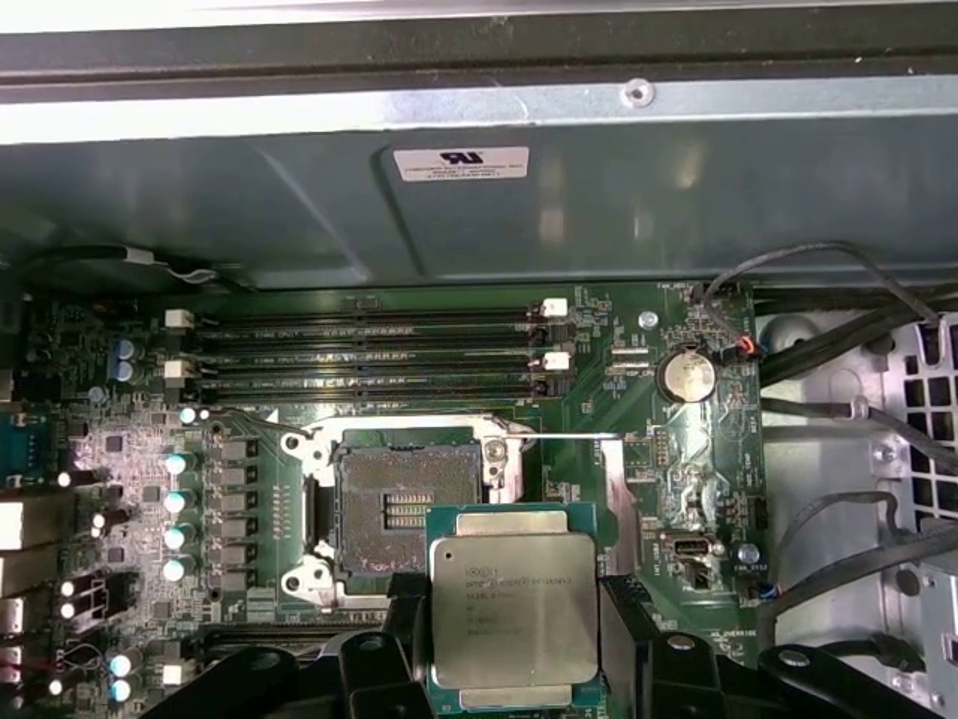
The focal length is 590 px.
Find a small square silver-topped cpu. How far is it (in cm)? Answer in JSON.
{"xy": [517, 605], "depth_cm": 14.9}
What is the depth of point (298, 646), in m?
0.230
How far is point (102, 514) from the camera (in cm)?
23.1
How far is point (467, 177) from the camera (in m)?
0.144
